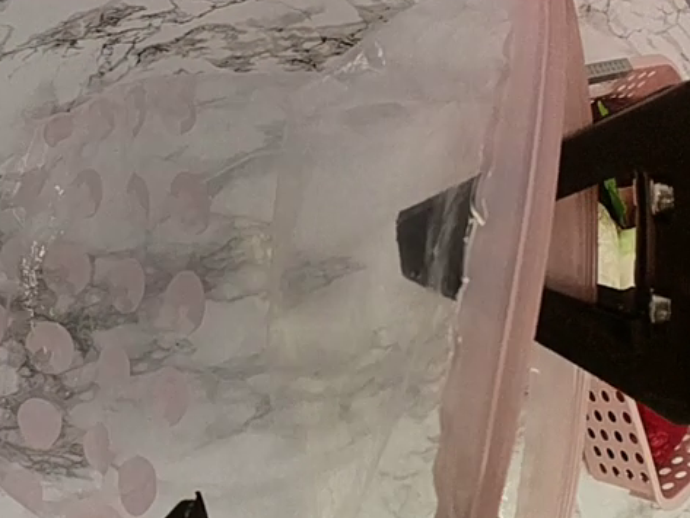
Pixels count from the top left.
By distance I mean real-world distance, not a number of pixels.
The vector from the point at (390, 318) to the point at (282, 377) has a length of 3.1 in.
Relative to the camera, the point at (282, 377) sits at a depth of 11.8 in.
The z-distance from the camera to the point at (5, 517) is 9.5 in.
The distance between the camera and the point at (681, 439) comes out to 11.6 in.
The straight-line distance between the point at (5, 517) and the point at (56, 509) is 1.6 in.
